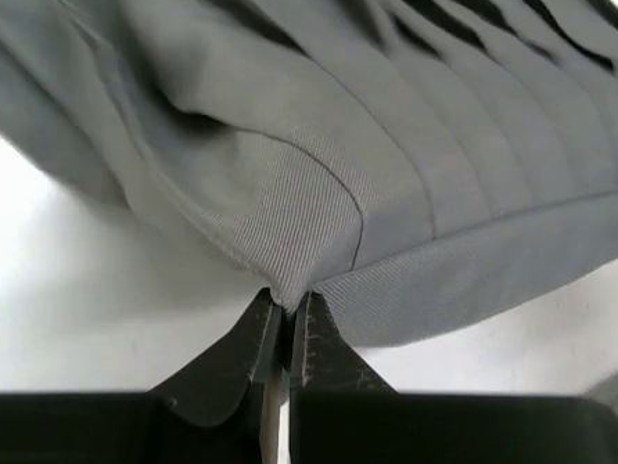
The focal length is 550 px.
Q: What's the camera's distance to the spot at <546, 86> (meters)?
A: Roughly 0.303 m.
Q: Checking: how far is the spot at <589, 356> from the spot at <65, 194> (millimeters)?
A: Approximately 540 mm.
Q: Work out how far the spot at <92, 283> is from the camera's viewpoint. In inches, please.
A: Roughly 13.6 in from the viewpoint.
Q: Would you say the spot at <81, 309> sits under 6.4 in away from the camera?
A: nope
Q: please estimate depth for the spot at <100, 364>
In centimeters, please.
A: Maybe 34.6 cm.
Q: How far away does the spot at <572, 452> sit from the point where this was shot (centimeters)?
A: 3.2 cm.
